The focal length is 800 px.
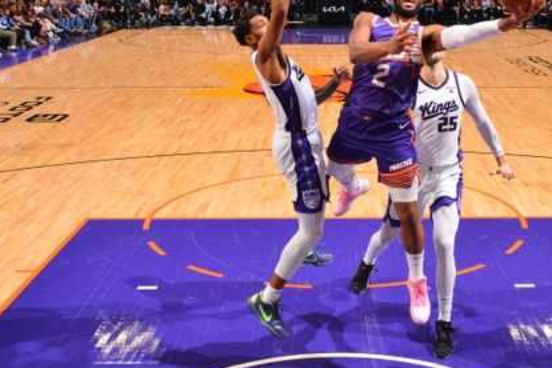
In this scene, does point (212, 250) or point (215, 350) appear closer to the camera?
point (215, 350)

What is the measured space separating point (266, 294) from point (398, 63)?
164 cm

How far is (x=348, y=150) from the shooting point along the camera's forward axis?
489cm

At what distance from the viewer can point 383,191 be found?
7.95m

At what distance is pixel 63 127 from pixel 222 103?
2.70m

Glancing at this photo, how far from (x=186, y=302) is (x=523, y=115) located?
7737 millimetres

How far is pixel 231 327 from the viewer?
5.13m

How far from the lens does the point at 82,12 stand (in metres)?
24.0

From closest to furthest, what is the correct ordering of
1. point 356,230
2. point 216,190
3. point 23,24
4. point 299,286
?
point 299,286
point 356,230
point 216,190
point 23,24

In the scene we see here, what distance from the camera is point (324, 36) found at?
22799 millimetres

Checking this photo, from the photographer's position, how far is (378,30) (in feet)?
14.3

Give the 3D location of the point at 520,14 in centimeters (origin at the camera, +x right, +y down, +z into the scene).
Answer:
(118, -82, 374)

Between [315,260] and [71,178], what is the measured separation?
373 cm

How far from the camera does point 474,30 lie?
3.81m

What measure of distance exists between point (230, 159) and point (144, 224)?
245 cm

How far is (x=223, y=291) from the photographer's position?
18.6 feet

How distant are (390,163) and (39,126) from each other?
7899mm

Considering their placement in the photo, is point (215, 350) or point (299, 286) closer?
point (215, 350)

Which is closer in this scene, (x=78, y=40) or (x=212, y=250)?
(x=212, y=250)

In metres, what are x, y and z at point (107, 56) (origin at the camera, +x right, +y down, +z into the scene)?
(-3.91, -2.98, 18.92)

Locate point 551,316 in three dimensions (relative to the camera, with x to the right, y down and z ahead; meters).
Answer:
(1.77, 0.85, 5.10)

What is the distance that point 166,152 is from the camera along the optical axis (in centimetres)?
981

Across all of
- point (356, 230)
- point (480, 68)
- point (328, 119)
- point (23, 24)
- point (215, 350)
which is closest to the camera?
point (215, 350)
